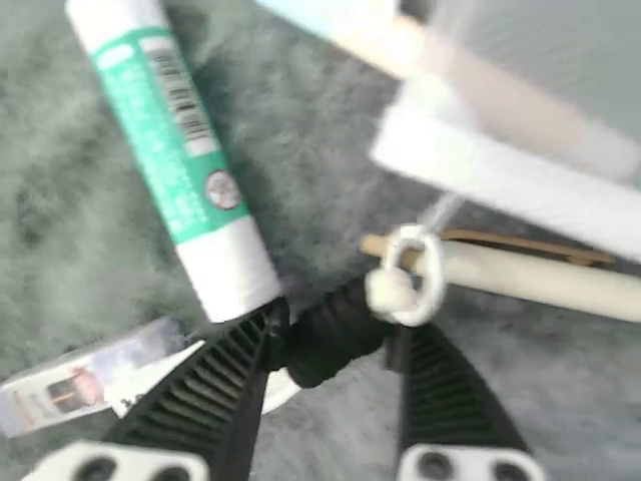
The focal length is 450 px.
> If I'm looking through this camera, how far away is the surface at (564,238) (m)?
0.113 metres
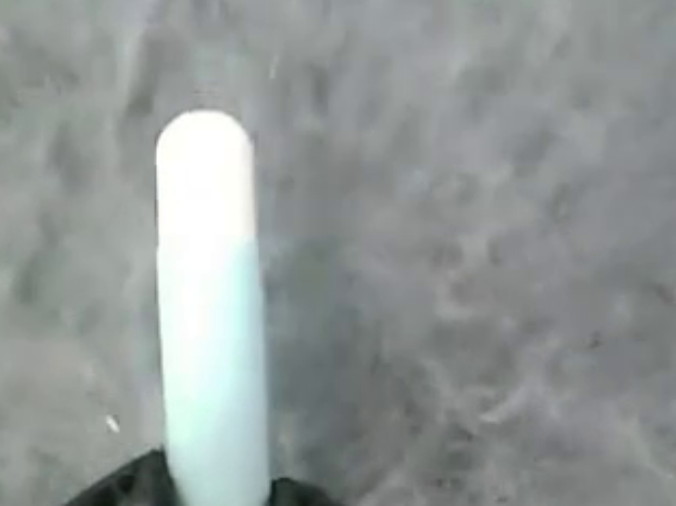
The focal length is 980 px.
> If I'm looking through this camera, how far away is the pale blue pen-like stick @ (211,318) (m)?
0.115 metres
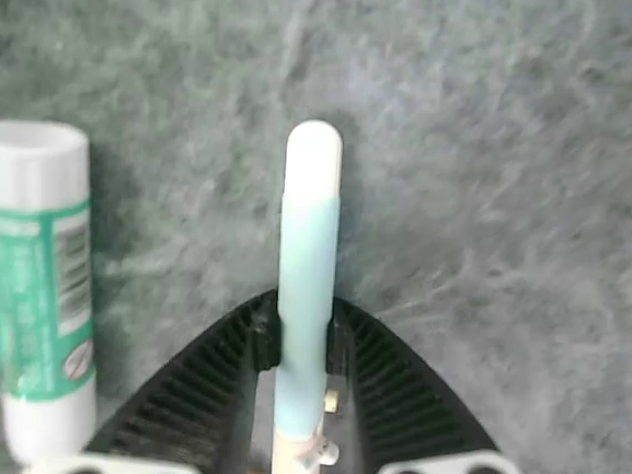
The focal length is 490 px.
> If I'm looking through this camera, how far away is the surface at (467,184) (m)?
0.107 metres
